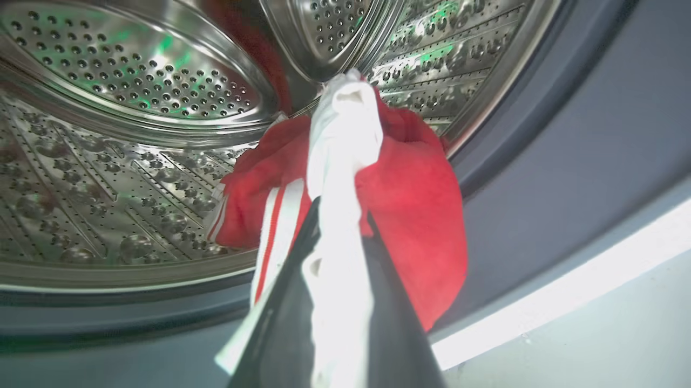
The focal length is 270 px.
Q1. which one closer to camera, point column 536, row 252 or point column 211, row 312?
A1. Point column 536, row 252

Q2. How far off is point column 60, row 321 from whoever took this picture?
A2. Roughly 12.1 cm

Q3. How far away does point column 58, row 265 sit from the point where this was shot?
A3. Roughly 14.1 cm

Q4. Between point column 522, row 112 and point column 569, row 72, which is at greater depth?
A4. Point column 522, row 112

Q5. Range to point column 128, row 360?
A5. Roughly 12.6 cm

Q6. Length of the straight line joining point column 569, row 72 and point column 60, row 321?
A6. Roughly 27.6 cm

